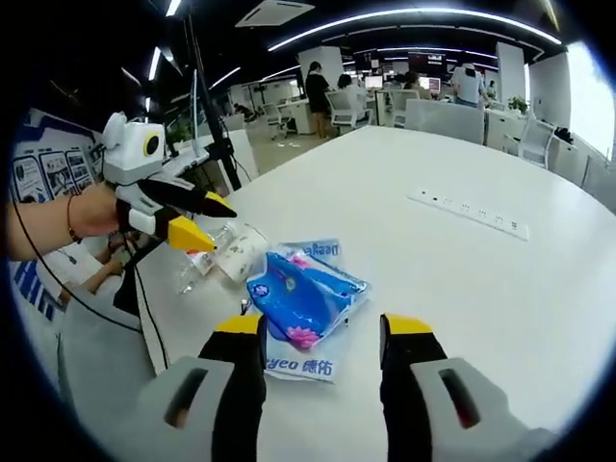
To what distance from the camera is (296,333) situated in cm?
18.7

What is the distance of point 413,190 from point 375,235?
0.583 feet

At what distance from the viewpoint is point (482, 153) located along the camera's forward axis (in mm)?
559

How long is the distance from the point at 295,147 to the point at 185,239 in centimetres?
365.2

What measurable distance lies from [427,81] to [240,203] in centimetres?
330.9

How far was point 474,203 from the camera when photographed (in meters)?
0.350

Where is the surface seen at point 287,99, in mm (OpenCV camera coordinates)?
(-823, -3231, 4516)

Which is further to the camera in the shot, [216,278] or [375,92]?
[375,92]

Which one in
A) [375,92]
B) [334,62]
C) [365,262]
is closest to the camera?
[365,262]

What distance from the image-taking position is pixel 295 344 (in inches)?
7.18

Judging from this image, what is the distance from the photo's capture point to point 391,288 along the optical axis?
0.824 feet

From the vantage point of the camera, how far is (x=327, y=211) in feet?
1.360

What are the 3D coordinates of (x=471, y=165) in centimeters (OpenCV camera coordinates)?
(48.3, -18.8, 49.2)

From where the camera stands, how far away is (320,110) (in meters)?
3.081

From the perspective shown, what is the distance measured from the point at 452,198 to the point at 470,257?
173mm

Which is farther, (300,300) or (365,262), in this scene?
(365,262)

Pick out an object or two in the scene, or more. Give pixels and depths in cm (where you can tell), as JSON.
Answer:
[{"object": "paper cup", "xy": [241, 252], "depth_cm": 27.6}, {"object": "blue pack", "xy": [303, 289], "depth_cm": 22.7}, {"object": "table", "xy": [500, 308]}, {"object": "white power strip", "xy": [469, 212], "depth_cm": 33.4}]

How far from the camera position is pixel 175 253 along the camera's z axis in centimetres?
38.9
